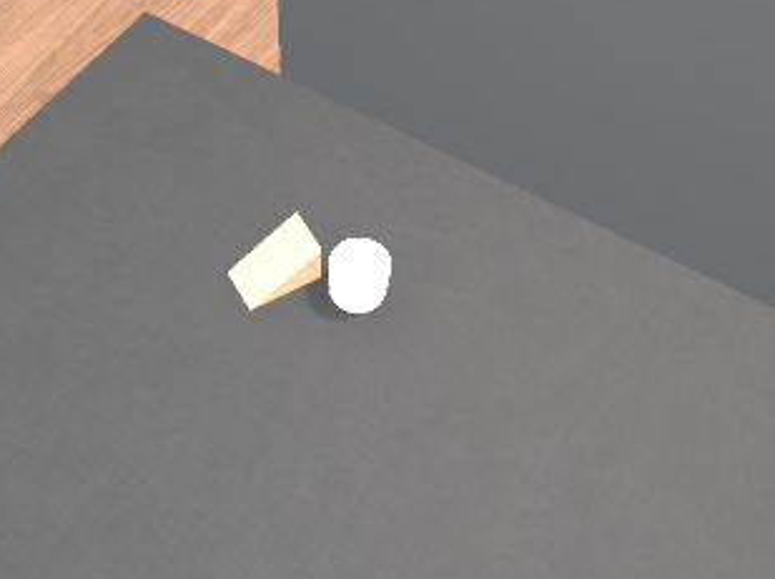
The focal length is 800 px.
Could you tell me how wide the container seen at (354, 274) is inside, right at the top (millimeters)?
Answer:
around 52 mm
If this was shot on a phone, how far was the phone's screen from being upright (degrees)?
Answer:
around 60°
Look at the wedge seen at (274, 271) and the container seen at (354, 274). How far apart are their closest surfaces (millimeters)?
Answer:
around 10 mm
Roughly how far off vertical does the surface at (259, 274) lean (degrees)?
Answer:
around 57°
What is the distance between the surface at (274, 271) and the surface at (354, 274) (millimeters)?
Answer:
around 82 mm
